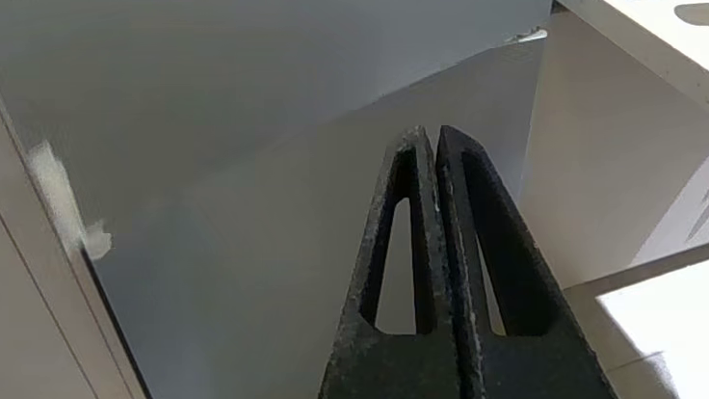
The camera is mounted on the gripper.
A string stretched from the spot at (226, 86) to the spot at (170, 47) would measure 7.2cm.
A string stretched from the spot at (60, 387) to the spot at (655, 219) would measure 112.7cm.
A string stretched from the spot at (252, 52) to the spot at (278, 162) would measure 15.1cm.
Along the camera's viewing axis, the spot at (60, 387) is 103.8cm out.
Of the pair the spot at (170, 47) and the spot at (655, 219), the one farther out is the spot at (655, 219).
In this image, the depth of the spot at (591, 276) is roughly 129.8cm.
